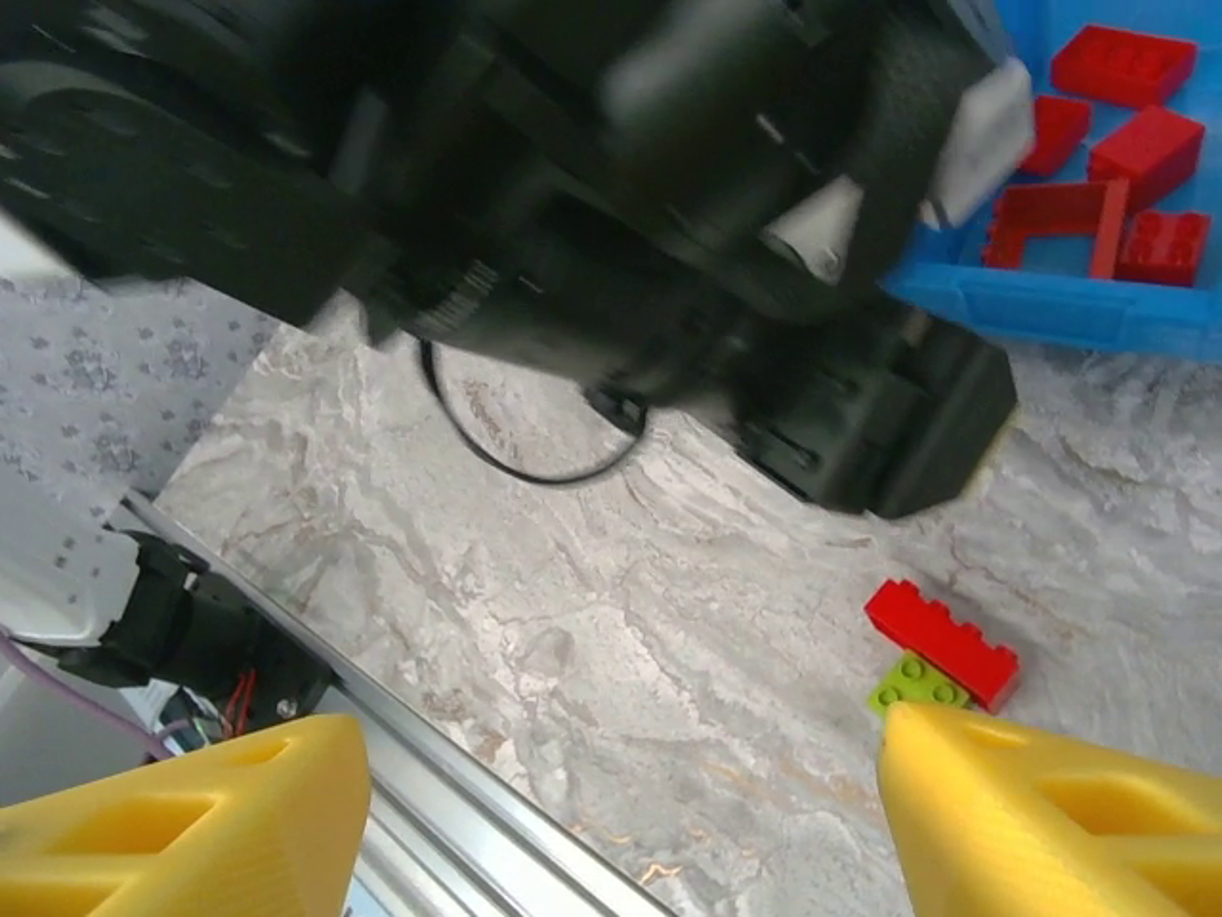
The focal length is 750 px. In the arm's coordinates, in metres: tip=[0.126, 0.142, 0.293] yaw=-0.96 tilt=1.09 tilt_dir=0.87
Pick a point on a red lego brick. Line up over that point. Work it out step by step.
Red lego brick: pixel (913, 621)
Spot straight below the gripper: (931, 878)
Gap right in the picture ≈ 0.020 m (measured parallel to the ground, though from here the point appears left of the landing spot)
Gap up in the picture ≈ 0.096 m
Picture right, in the arm's axes = (cos(yaw), sin(yaw)) = (cos(-0.96), sin(-0.96)) = (0.574, -0.819)
Picture up, in the arm's axes = (-sin(yaw), cos(yaw)) = (0.819, 0.574)
Move = gap right × picture right + gap up × picture up = 0.020 × (0.574, -0.819) + 0.096 × (0.819, 0.574) = (0.090, 0.039) m
Goal = tip + move = (0.126, 0.142) + (0.090, 0.039) = (0.216, 0.181) m
Distance to move = √(0.090² + 0.039²) = 0.098 m
Already lined up (within 0.02 m)? 0.098 ≥ 0.02, so no
